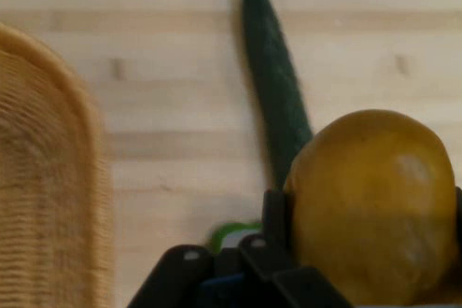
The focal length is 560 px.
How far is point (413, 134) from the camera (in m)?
0.165
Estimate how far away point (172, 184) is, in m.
0.433
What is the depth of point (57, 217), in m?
0.406
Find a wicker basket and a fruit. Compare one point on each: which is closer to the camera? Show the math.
Wicker basket: pixel (35, 274), depth: about 39.1 cm
Fruit: pixel (371, 188), depth: about 15.4 cm
Compare the depths: 15.4 < 39.1
Closer to the camera: fruit
